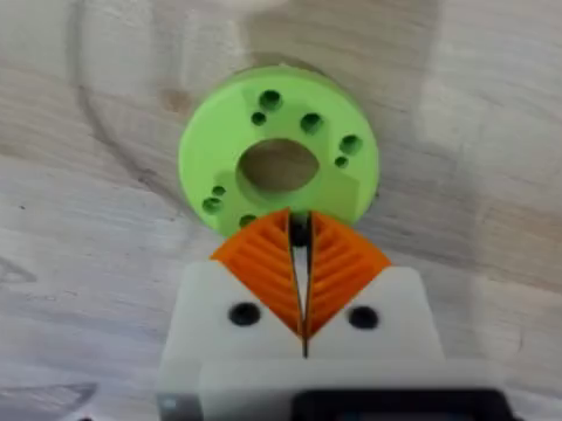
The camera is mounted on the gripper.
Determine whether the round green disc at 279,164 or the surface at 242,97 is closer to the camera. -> The surface at 242,97.
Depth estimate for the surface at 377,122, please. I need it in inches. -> 7.7 in.
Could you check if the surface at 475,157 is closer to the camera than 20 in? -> Yes.
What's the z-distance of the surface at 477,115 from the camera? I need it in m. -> 0.192 m.
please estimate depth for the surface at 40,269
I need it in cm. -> 25.0 cm.
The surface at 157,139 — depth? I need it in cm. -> 20.4 cm.
